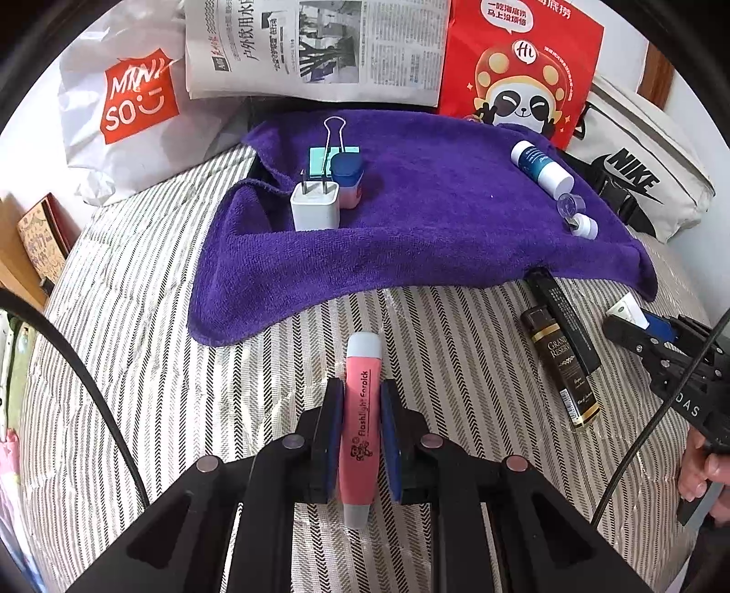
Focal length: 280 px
[request] If you measured from the camera, would pixel 321,208 or pixel 512,188 be closer?
[reply] Looks like pixel 321,208.
[request] the depth at pixel 313,339?
[reply] Approximately 14 cm.
[request] Work out how far pixel 224,108 is from the camera's viewpoint.
[reply] 21 cm from the camera.
